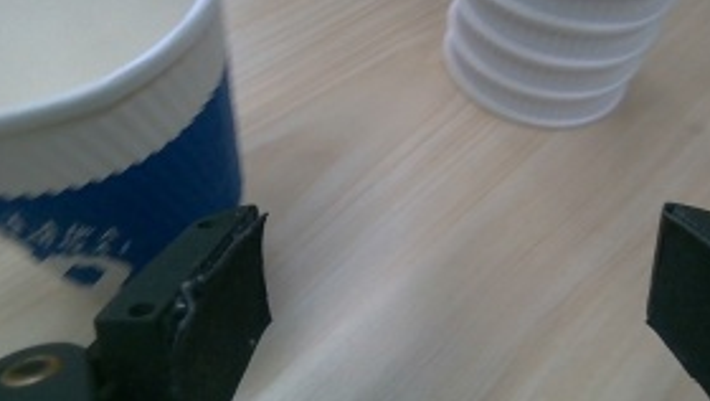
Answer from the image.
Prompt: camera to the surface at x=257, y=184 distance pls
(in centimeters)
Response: About 19.7 cm

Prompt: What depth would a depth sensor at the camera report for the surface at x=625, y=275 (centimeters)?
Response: About 17.5 cm

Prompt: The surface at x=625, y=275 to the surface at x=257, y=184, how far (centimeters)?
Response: About 12.9 cm

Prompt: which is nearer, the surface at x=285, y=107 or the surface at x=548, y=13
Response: The surface at x=548, y=13

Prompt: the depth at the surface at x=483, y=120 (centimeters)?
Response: About 21.4 cm

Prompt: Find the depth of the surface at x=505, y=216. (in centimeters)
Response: About 18.9 cm

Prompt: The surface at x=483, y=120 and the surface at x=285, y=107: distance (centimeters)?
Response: About 7.7 cm

